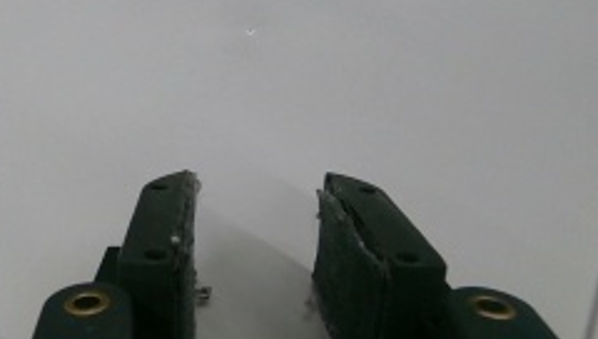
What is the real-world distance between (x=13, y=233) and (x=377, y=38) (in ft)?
0.415

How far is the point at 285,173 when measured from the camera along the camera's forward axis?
0.138m

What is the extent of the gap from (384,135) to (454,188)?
23 millimetres

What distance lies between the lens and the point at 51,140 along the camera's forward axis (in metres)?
0.133

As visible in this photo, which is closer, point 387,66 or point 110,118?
point 110,118

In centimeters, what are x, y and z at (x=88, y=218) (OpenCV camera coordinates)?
(-4.8, 1.1, 11.9)

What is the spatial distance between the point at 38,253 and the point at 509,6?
0.177 metres

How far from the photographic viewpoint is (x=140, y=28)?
17.2 cm

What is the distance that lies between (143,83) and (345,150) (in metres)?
0.061

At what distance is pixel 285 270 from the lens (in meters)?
0.118

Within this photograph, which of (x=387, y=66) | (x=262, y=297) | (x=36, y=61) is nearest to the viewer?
(x=262, y=297)

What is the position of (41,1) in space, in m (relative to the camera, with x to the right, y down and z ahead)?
(-0.087, -0.057, 0.175)

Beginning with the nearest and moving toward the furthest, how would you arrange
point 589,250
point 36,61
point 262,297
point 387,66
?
1. point 262,297
2. point 589,250
3. point 36,61
4. point 387,66

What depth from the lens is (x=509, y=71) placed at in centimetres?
18.0

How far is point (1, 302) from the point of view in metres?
0.101

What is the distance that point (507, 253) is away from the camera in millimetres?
130

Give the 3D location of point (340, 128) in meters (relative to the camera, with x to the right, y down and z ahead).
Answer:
(0.010, -0.011, 0.152)

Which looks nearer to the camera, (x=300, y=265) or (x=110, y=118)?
(x=300, y=265)

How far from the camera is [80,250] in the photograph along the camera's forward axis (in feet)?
0.369

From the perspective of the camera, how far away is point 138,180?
0.129m

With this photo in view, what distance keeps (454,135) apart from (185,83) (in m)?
0.076

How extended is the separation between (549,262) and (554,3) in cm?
11.9

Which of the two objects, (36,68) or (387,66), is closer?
(36,68)
